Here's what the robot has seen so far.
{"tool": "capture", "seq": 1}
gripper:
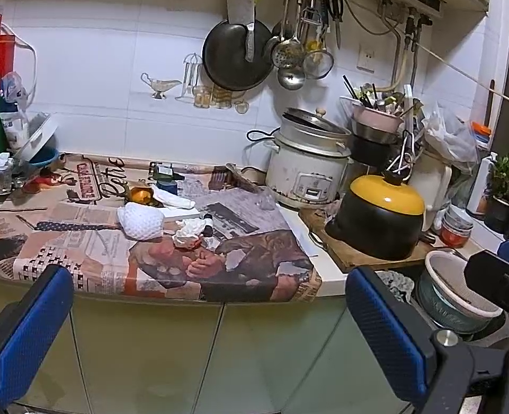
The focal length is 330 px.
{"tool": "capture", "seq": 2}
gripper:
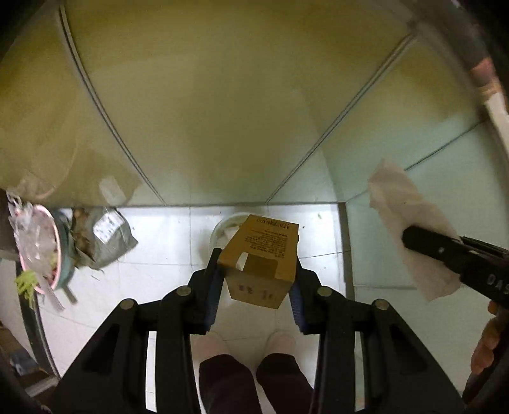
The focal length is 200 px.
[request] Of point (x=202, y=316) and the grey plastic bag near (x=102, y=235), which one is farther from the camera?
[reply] grey plastic bag near (x=102, y=235)
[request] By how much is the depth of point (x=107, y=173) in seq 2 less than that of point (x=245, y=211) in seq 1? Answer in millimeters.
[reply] 580
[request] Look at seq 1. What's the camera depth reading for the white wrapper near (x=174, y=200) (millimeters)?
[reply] 829
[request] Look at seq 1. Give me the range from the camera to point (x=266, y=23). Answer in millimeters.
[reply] 899
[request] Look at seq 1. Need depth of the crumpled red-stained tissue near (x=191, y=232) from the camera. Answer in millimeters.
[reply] 676
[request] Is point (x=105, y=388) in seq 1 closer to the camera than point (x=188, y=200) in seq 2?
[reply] No.
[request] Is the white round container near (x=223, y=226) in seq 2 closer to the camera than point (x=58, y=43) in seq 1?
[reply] Yes.
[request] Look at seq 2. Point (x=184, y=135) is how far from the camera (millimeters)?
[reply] 277
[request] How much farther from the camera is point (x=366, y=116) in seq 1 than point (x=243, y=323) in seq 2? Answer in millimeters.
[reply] 421
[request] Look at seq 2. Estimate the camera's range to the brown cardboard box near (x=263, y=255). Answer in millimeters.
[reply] 102
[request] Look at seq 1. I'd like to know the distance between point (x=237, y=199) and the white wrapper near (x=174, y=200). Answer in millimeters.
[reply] 219
